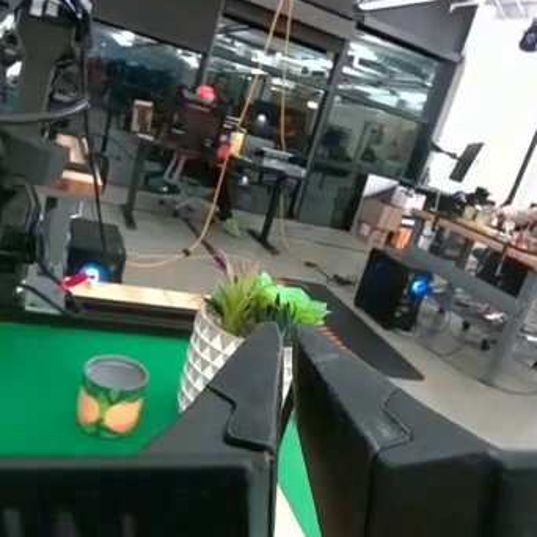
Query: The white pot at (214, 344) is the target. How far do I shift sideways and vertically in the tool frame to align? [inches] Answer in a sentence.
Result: The alignment correction needed for the white pot at (214, 344) in the gripper frame is 1.8 inches left and 7.8 inches down.
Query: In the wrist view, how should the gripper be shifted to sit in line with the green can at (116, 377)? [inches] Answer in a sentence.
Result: The alignment correction needed for the green can at (116, 377) in the gripper's own frame is 5.5 inches left and 8.8 inches down.
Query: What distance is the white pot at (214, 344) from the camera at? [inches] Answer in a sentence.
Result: From where the picture was taken, the white pot is about 20.1 inches away.
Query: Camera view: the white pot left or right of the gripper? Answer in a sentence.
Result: To line up with the white pot, the gripper must shift left.
